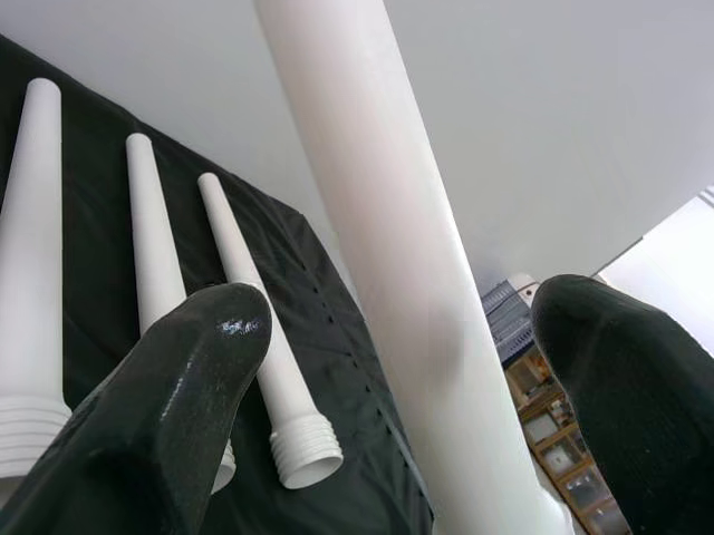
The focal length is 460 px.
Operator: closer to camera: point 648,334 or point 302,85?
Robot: point 648,334
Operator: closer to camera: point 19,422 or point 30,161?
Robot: point 19,422
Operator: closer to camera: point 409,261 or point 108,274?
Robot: point 409,261
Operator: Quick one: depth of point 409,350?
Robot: roughly 10.5 cm
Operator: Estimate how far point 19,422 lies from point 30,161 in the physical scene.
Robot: roughly 22.8 cm
